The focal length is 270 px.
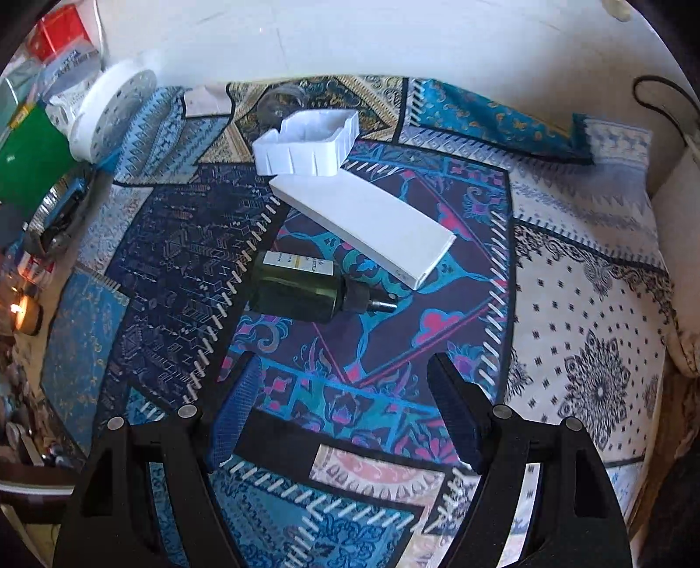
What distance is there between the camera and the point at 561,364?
0.490 feet

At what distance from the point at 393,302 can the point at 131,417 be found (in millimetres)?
251

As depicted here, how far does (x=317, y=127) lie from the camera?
240 millimetres

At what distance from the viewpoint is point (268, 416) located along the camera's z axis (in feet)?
0.535

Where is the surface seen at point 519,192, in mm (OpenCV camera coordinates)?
(179, -98, 216)

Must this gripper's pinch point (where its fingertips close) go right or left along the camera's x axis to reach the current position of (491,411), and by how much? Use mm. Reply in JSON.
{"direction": "right", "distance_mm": 45}

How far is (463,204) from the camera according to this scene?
215mm

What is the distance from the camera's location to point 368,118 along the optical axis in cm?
27.2

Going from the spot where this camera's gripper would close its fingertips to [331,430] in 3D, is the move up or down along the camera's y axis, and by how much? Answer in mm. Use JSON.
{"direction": "down", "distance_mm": 55}

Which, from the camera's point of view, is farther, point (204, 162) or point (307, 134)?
point (204, 162)

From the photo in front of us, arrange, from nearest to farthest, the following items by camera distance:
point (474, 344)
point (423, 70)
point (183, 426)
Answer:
point (183, 426) < point (474, 344) < point (423, 70)

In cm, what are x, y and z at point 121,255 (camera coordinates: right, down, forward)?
(-26.8, -4.0, 24.4)

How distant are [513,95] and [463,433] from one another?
334 millimetres

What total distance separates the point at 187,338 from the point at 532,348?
0.269 metres

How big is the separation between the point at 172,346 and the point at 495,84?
1.373 feet

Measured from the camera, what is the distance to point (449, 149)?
24.6 centimetres

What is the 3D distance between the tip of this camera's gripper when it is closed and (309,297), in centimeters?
4.6

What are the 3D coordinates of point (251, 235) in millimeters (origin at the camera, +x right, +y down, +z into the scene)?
(-80, -47, 225)

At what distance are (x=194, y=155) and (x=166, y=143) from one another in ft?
0.222

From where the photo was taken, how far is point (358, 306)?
0.167 m

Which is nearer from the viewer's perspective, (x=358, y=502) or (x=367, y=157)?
(x=358, y=502)

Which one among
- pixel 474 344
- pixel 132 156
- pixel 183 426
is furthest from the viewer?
pixel 132 156

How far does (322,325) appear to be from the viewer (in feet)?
0.608

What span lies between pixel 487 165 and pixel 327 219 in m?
0.183

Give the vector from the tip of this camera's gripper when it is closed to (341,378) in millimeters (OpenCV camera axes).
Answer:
(-2, 22, 40)

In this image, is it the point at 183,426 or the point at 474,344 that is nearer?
the point at 183,426

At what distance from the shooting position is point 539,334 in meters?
0.162
